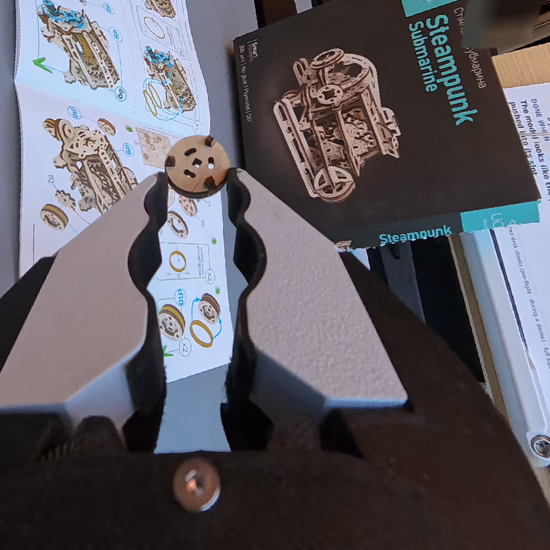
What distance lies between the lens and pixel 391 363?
78mm

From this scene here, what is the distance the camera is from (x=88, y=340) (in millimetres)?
71

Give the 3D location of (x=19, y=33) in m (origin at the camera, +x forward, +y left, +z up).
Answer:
(0.153, 0.122, 0.116)

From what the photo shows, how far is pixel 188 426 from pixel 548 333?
0.756 feet

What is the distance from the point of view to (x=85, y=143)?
0.181 metres

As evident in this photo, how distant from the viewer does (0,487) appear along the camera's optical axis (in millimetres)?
50

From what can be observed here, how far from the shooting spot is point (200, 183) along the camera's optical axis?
14.3cm

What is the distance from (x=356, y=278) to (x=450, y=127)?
0.215 meters

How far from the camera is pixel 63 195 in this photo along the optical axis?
169 millimetres

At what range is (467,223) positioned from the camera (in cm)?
25.9

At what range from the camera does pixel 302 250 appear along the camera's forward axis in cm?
9.8

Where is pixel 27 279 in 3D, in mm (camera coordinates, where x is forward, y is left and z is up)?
(80, 55, -1)

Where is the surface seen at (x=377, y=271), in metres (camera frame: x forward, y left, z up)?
(1.213, -0.276, 0.030)

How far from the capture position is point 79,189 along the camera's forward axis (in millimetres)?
177

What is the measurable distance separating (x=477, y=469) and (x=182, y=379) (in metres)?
0.182
